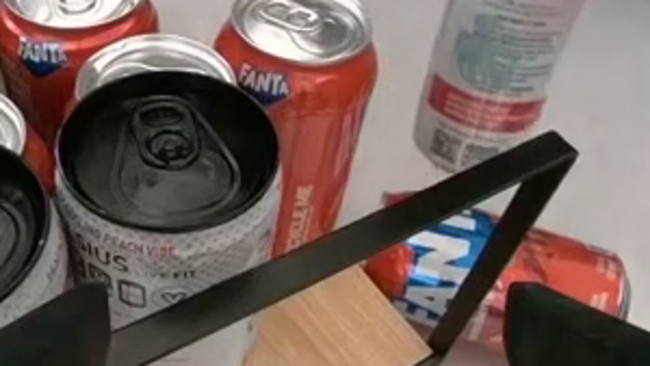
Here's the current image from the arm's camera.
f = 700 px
The z-distance from the camera to the spot at x=304, y=336 is 31 centimetres.
The spot at x=139, y=230 appears at a camera distance of 15 centimetres.
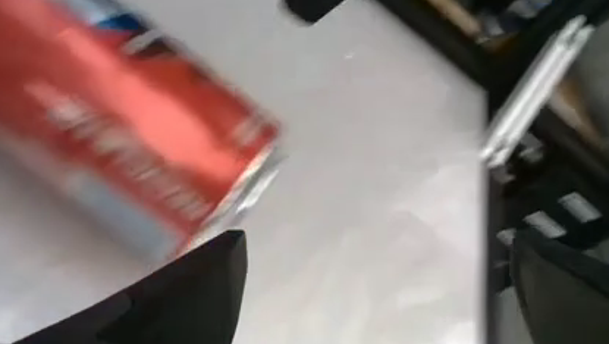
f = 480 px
The z-distance from the camera to the spot at x=140, y=316 is 7 centimetres.
The spot at x=432, y=19 appears at a camera distance of 48 centimetres.
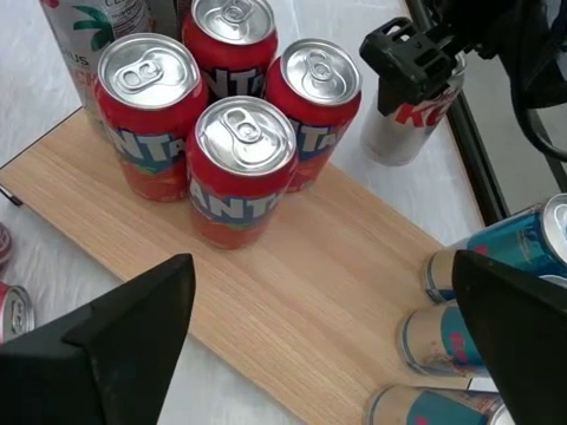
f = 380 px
The z-distance from the camera to the spot at x=367, y=157 is 43 centimetres.
The spot at x=493, y=255 appears at a camera distance of 26 centimetres.
